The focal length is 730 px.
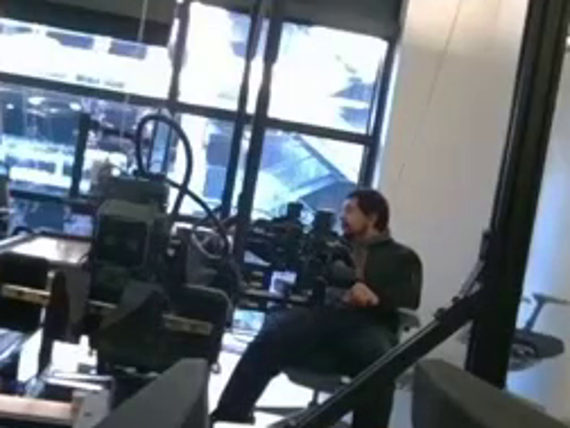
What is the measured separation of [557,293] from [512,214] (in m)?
3.878

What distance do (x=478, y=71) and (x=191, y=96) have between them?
1726 millimetres

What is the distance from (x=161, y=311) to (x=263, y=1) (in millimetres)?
4151

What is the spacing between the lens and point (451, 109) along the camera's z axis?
4486 mm

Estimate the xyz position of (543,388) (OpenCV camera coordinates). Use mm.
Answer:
(1399, 948, 3969)

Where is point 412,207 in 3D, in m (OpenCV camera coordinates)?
(0.758, -0.033, 4.442)

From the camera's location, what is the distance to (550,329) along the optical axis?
4373 millimetres

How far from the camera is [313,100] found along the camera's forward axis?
4.534 m

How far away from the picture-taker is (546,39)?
2.547 feet

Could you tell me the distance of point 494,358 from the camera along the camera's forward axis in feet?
2.569

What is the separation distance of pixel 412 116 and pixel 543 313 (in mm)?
1420

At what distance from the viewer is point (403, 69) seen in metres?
4.467

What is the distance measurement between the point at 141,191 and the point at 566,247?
13.600 feet

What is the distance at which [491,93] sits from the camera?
4518mm

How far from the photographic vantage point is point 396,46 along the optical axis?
176.93 inches

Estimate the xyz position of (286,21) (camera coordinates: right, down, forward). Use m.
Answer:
(0.000, -1.147, 4.510)

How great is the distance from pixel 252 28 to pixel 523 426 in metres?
4.571

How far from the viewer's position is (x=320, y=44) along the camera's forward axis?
14.900 feet
